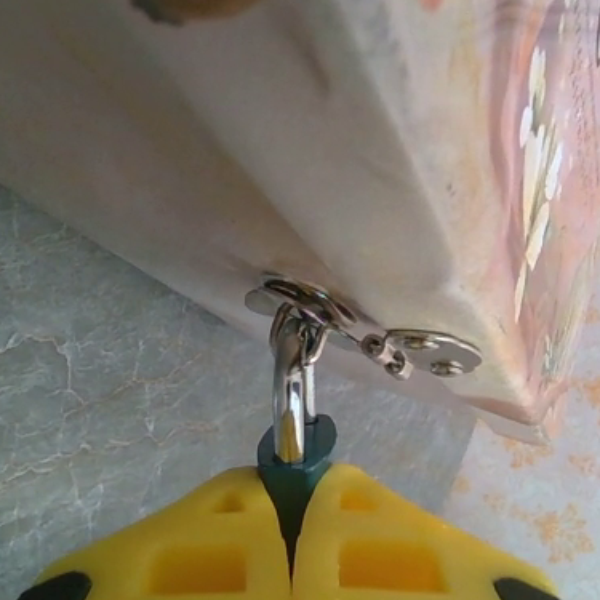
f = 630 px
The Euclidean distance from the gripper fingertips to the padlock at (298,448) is 0.4 inches.
